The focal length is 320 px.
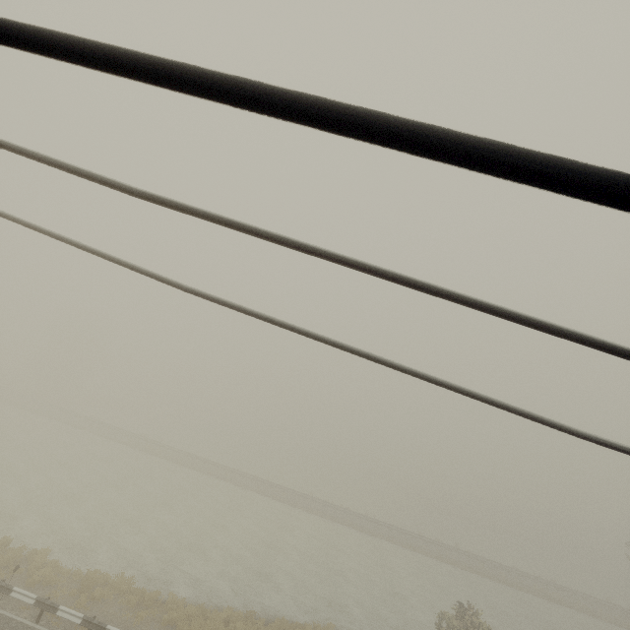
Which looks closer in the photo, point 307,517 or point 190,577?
point 190,577

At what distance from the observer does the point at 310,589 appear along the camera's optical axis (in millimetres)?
21750

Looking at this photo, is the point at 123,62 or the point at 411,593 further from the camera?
the point at 411,593

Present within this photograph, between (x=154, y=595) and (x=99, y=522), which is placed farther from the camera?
(x=99, y=522)

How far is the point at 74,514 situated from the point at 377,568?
25307mm

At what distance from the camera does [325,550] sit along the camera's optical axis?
29.1 metres

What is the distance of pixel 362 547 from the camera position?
32906mm

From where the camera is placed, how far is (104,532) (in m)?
20.9

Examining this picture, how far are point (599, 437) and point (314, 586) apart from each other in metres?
26.7

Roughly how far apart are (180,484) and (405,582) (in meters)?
24.5

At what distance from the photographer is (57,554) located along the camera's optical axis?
669 inches

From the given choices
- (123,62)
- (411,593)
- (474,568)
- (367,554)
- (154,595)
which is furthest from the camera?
(474,568)

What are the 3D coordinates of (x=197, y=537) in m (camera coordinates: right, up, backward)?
(-8.97, -17.00, -24.02)

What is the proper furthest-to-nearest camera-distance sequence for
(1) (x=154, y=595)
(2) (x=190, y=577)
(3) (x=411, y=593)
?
(3) (x=411, y=593) > (2) (x=190, y=577) > (1) (x=154, y=595)

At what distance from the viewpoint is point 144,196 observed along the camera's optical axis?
2.18 m
